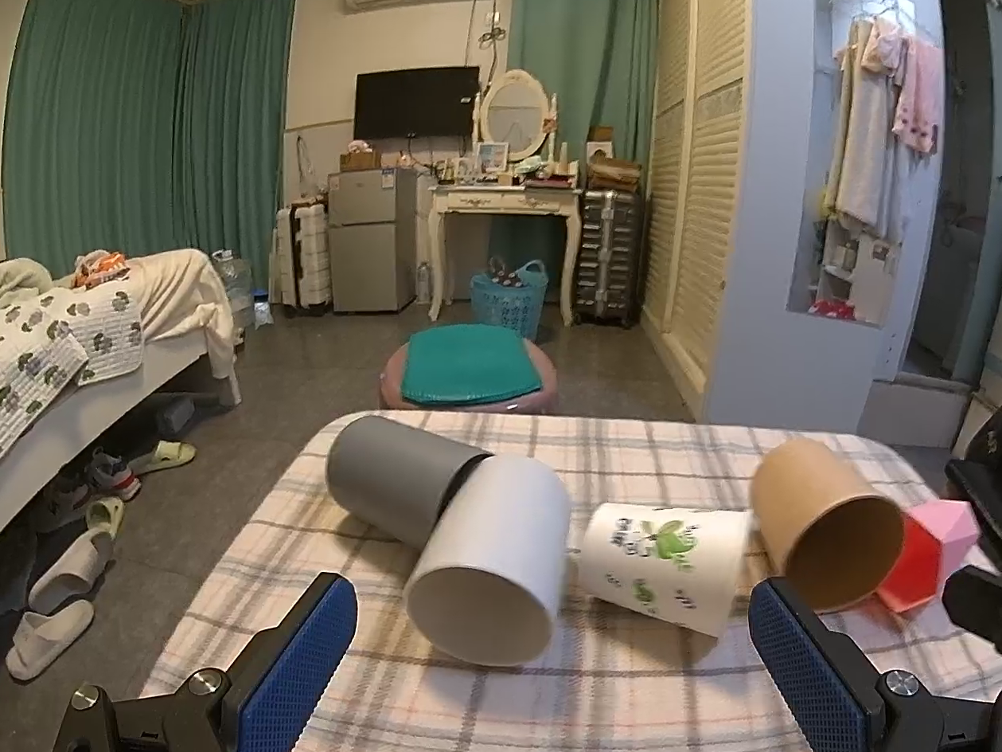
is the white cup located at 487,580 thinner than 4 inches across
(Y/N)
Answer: Y
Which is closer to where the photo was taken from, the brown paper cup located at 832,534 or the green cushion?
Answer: the brown paper cup
